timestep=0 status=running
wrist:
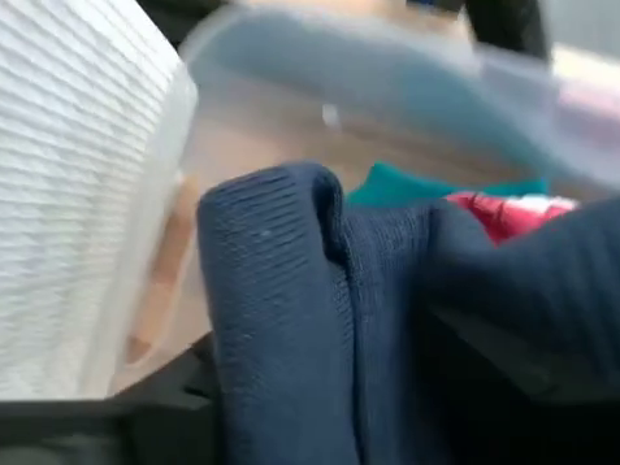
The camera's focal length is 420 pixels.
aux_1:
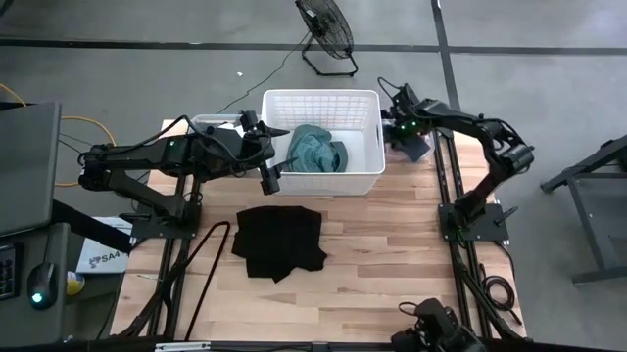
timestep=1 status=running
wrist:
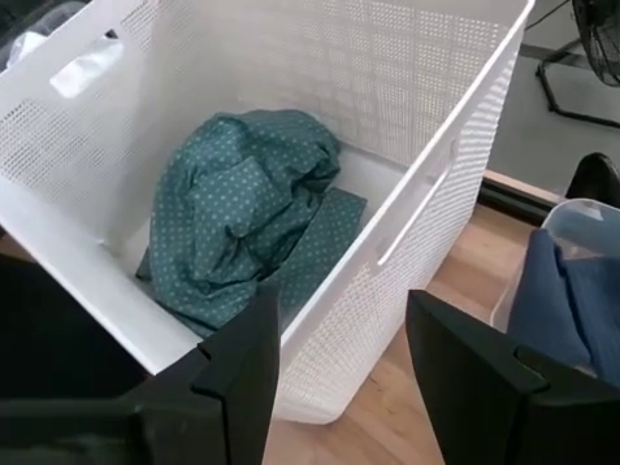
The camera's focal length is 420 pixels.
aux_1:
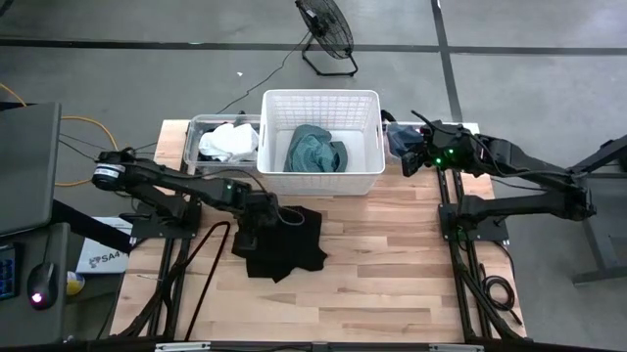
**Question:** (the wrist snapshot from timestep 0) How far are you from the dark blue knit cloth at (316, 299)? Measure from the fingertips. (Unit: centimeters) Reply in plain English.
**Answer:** Distance from the fingertips to the dark blue knit cloth at (316, 299): 3.6 cm.

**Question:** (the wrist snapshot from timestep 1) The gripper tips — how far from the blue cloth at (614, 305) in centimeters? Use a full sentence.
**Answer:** The gap between the jaw tips and the blue cloth at (614, 305) is about 27.6 cm.

